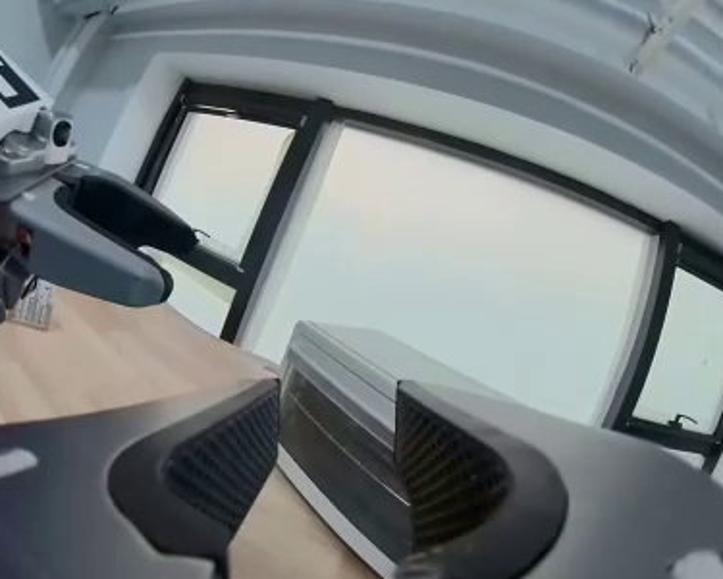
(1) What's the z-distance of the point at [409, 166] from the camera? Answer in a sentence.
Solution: The depth is 119.2 cm.
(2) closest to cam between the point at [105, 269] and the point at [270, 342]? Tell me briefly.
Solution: The point at [105, 269], by the look of it.
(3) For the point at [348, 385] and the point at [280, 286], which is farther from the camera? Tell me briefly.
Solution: the point at [280, 286]
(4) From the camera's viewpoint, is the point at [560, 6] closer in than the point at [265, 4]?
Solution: Yes
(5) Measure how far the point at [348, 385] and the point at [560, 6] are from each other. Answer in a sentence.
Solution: The distance is about 106.2 cm.
